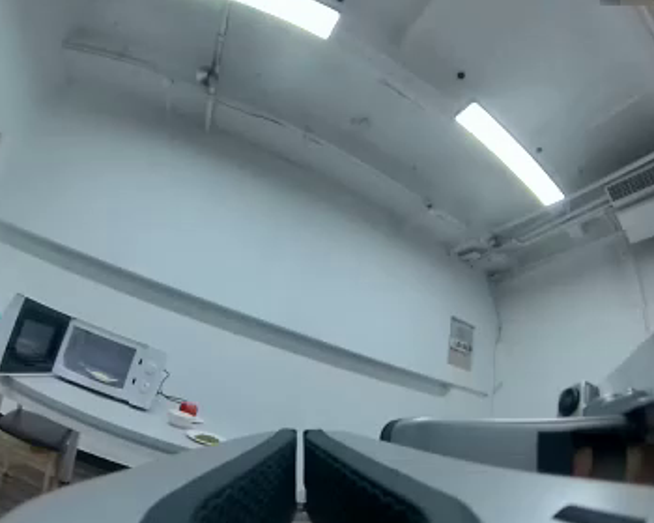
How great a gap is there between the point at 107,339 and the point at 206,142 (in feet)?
7.116

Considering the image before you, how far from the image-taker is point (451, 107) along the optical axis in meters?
2.108

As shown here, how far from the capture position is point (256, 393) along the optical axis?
201.5 centimetres

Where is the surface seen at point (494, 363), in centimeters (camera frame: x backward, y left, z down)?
(-322.2, -214.8, 122.9)

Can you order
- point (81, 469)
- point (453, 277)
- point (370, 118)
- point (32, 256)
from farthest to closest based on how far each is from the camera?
point (453, 277)
point (370, 118)
point (32, 256)
point (81, 469)

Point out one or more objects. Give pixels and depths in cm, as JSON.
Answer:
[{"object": "microwave", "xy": [103, 359], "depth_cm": 84.6}]

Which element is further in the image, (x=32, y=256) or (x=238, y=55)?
(x=238, y=55)

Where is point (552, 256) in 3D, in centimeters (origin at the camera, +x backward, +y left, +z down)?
(-311.2, -279.9, -12.3)

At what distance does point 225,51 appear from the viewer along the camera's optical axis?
6.730 feet

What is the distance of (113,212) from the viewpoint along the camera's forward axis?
1881 millimetres

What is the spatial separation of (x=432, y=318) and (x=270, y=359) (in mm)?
1802

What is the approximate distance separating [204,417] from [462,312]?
2955mm

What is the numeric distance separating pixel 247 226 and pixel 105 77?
2.170 meters

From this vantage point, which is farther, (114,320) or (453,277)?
(453,277)

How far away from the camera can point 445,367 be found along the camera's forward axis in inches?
111.79

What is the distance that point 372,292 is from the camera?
270.3 cm

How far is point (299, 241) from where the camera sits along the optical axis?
2531mm

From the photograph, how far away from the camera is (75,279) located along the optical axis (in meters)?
1.694
